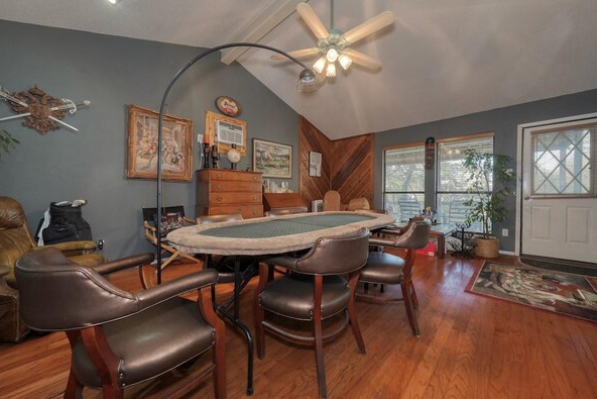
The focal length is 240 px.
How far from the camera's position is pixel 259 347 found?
1472 mm

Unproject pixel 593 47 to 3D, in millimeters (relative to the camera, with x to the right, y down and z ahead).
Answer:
(3589, -1841, 2800)

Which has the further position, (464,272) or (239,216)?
(464,272)

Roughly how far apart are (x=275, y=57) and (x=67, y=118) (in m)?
2.56

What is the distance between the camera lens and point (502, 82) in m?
3.51

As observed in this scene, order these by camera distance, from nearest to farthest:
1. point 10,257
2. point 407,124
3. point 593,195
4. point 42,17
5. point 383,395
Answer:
point 383,395 → point 10,257 → point 42,17 → point 593,195 → point 407,124

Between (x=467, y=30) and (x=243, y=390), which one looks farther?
(x=467, y=30)

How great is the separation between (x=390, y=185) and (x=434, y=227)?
5.69ft

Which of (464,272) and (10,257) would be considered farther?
(464,272)

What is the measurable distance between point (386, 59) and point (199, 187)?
3573 mm

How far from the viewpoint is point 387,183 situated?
545 centimetres

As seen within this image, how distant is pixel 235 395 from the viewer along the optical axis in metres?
1.24

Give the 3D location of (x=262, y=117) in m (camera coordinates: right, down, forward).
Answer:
(-0.72, -1.66, 4.78)

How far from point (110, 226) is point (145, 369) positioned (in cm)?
298

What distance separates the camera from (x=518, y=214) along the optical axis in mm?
3860

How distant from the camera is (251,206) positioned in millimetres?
4028

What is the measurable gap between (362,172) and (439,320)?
4.14 m

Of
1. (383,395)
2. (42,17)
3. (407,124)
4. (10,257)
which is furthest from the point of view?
(407,124)

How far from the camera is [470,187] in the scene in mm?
4213

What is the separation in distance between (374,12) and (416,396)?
3823 millimetres

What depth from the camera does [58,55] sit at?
2695mm

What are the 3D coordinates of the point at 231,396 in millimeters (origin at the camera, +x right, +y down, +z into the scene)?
(-345, 1014, 1232)

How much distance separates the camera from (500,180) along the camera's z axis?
3961mm
